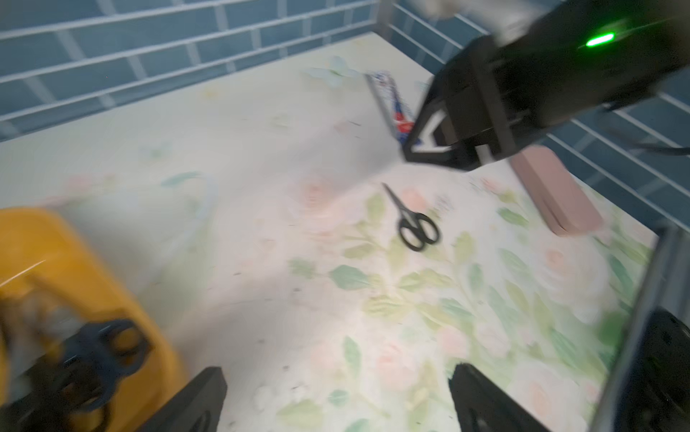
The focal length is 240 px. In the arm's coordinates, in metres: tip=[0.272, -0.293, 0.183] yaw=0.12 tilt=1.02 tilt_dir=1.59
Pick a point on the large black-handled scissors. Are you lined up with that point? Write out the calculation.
Large black-handled scissors: at (415, 222)
Spot straight below the gripper: (311, 376)
Error right in the image ~ 0.138 m
Error up in the image ~ 0.177 m
Image right, in the arm's axes = (cos(yaw), sin(yaw)) = (cos(0.12), sin(0.12)) = (0.993, 0.120)
Image up, in the arm's axes = (-sin(yaw), cos(yaw)) = (-0.120, 0.993)
Move = error right * image right + error up * image up = 0.138 * (0.993, 0.120) + 0.177 * (-0.120, 0.993) = (0.116, 0.192) m
Goal = tip + move = (0.272, -0.293) + (0.116, 0.192) = (0.388, -0.101) m
Length of the move = sqrt(0.116**2 + 0.192**2) = 0.224 m
Lined up (within 0.02 m)? 0.224 >= 0.02, so no
